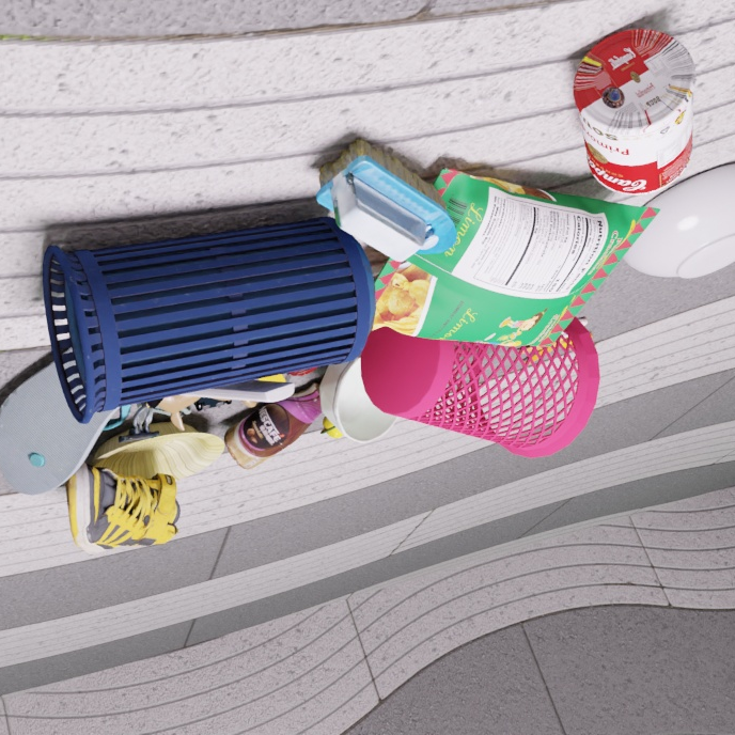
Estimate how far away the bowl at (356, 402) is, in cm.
115.5
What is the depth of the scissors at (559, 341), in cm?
134.6
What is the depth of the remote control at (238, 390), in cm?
85.2
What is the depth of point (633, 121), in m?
0.738
